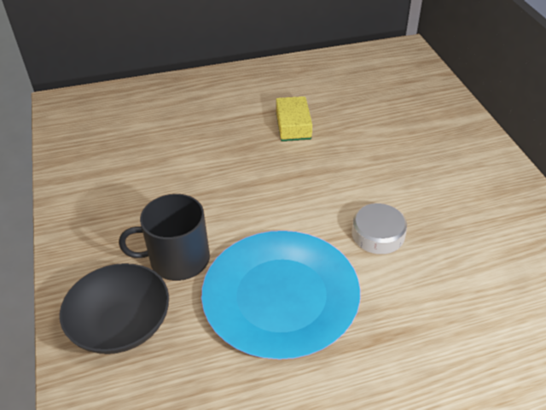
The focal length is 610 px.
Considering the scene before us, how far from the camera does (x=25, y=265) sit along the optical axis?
6.369 ft

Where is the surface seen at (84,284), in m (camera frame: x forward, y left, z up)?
(0.873, 0.264, -0.111)

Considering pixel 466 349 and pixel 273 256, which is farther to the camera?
pixel 273 256

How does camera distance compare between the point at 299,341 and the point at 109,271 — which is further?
the point at 109,271

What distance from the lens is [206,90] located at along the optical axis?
49.59 inches

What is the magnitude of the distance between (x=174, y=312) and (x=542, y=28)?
74.5 centimetres

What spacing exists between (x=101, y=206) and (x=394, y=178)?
50.2 centimetres

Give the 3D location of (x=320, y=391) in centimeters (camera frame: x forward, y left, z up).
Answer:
(78.2, -6.1, -24.0)

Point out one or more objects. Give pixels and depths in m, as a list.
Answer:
- plate (281, 295): 0.887 m
- can (379, 228): 0.934 m
- sponge (293, 119): 1.128 m
- bowl (114, 308): 0.877 m

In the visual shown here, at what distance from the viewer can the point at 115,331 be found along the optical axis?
33.44 inches

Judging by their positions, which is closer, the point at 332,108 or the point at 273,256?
the point at 273,256

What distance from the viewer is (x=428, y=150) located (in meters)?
1.117

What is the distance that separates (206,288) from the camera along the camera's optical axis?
0.884 metres

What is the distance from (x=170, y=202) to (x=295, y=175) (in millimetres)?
252

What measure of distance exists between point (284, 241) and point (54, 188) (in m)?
0.414

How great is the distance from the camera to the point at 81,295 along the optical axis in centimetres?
87.0

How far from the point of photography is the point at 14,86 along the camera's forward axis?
8.634 ft

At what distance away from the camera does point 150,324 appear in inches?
33.57
